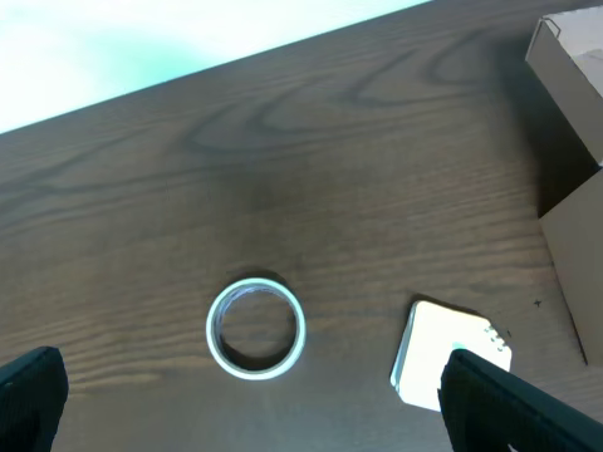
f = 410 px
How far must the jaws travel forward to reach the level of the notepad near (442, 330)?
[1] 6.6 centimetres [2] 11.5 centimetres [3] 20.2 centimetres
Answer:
3
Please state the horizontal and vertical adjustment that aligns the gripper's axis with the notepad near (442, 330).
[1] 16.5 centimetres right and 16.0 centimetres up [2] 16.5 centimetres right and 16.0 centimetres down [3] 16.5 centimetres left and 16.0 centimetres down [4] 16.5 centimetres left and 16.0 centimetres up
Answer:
2
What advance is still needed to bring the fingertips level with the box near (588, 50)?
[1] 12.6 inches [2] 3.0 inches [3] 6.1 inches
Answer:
1
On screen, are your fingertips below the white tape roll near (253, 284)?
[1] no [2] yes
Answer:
2
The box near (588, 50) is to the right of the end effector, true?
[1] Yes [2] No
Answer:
1
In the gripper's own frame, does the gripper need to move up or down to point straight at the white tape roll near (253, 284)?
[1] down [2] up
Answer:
1
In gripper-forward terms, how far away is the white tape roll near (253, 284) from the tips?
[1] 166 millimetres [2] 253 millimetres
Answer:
2
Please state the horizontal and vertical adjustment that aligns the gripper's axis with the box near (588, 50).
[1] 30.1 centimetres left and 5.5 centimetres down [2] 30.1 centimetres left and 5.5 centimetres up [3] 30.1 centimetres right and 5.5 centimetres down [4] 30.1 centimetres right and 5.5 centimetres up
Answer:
4
